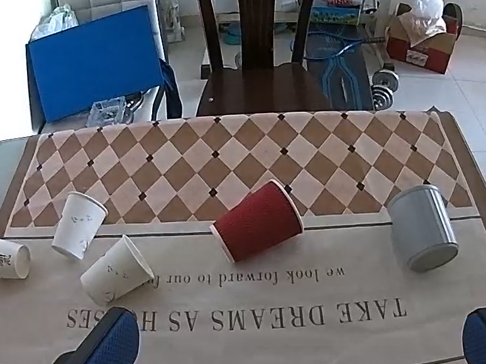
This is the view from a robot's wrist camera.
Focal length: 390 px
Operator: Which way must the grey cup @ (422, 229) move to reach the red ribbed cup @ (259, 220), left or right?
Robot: Left.
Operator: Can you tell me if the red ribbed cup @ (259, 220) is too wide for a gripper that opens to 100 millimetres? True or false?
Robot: False.
